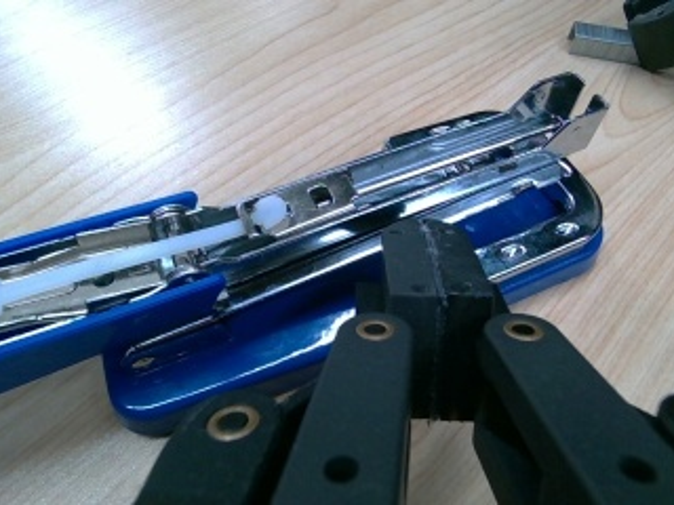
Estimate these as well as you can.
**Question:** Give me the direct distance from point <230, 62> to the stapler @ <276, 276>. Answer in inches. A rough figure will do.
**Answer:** about 5 inches

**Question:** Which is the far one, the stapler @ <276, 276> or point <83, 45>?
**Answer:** point <83, 45>

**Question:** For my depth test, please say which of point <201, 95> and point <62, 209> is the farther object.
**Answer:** point <201, 95>

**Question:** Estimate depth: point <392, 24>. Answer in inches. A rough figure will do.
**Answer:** about 8 inches

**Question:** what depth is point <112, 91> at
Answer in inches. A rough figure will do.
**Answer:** about 7 inches

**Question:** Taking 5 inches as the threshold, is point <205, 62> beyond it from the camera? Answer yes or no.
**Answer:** yes

